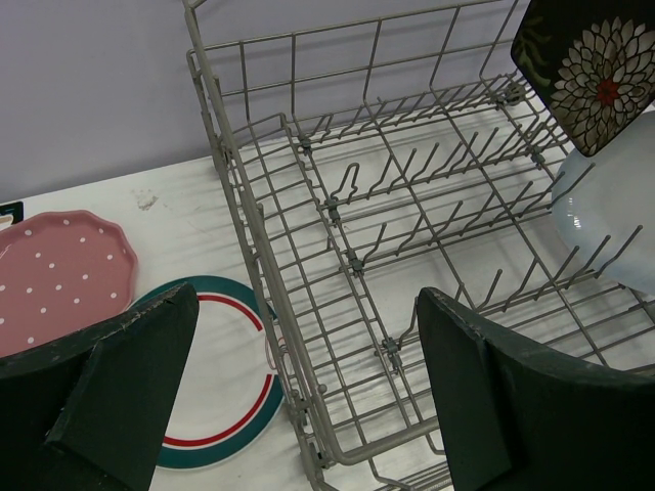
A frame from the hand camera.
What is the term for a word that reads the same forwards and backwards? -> A palindrome
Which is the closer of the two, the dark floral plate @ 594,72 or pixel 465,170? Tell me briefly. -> Closer: the dark floral plate @ 594,72
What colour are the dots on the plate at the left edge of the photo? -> White
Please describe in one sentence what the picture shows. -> A metal wire dish rack stands on a white surface with a dark floral plate and a white dish at its right side, two more plates lie to its left, and two dark gripper fingers are visible in the foreground.
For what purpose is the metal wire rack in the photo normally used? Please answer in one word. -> Drying
